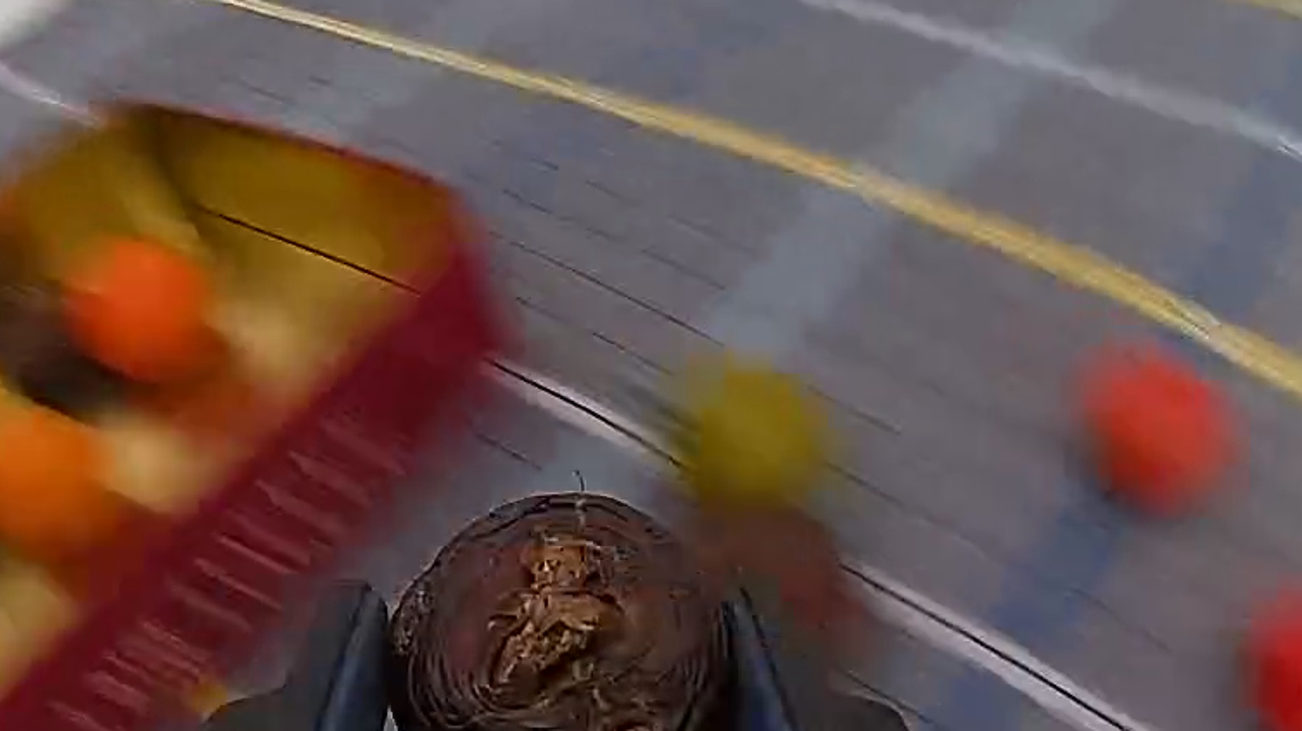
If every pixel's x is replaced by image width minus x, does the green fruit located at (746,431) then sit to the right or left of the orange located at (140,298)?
left
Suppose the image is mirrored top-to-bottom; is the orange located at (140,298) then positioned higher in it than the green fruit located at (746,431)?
no
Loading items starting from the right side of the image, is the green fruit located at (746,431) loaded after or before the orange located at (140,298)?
before
